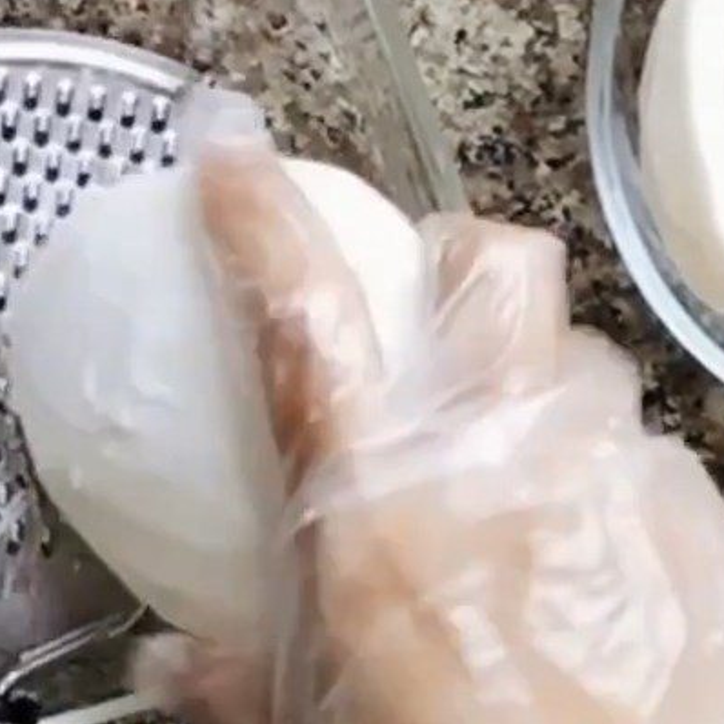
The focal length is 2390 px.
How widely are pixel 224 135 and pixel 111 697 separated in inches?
6.6

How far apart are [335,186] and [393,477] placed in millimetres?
79

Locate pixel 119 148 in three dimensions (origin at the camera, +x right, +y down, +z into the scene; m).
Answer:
(-0.07, -0.06, 0.64)

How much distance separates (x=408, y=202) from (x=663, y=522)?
0.13 m

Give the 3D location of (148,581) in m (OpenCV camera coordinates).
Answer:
(-0.05, 0.06, 0.61)

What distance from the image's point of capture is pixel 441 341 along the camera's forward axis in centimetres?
59

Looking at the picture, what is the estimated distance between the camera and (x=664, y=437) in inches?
25.3

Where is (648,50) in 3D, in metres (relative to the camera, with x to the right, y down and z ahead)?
(0.08, -0.09, 0.70)

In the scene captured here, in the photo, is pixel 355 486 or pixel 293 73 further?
pixel 293 73

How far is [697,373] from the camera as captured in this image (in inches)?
29.2

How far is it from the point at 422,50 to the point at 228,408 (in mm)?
175

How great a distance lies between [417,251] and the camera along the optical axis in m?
0.60

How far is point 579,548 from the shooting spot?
1.92 ft

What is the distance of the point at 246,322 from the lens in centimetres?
58

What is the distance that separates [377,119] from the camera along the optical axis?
685 mm

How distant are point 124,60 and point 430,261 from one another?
0.11 meters

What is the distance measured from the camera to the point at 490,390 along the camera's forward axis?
591mm

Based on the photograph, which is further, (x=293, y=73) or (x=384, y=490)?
(x=293, y=73)

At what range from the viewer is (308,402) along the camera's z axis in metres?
0.57

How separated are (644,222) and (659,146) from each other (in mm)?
40

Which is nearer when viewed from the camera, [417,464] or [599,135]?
[417,464]
